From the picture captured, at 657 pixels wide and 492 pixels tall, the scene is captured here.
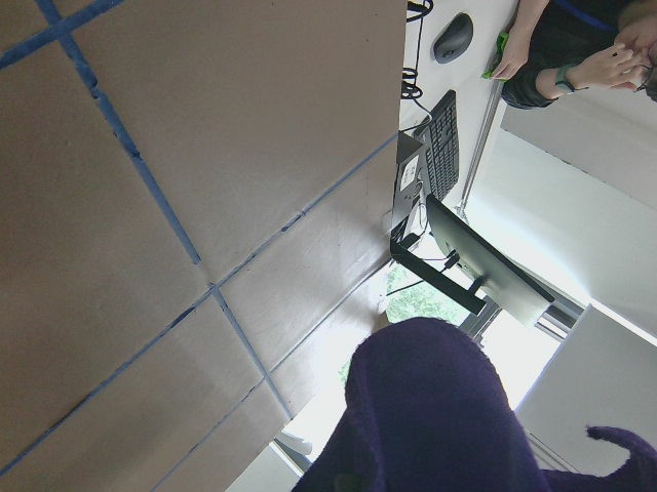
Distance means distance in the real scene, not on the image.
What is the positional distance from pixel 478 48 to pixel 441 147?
0.245 meters

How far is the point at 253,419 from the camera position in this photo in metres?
1.103

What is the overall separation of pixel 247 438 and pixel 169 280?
716 millimetres

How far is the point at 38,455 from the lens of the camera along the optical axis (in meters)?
0.586

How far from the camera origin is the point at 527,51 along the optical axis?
116.0 centimetres

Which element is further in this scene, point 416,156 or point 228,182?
point 416,156

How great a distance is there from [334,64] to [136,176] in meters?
0.272

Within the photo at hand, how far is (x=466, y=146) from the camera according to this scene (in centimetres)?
142.9

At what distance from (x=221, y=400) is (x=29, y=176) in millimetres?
633

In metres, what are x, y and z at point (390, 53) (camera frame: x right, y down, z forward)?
(0.084, -0.267, 0.651)

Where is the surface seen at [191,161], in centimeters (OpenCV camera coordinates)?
(-14.2, -9.0, 49.4)

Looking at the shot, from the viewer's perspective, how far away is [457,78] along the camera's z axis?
43.18 inches

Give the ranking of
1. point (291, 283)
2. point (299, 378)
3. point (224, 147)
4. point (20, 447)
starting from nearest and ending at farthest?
point (224, 147) → point (20, 447) → point (291, 283) → point (299, 378)

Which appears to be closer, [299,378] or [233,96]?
[233,96]

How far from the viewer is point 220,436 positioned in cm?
100.8

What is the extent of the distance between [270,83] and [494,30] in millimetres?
802

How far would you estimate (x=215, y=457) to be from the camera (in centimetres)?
106.1

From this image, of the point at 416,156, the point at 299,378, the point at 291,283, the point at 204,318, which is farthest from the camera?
the point at 299,378

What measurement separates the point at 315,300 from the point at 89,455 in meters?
0.468

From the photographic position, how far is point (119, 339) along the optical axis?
1.889 ft

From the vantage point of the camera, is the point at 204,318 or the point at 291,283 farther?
the point at 291,283

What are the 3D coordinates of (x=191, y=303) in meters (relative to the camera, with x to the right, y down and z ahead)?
(-0.185, 0.074, 0.644)

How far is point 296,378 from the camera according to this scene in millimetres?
1168
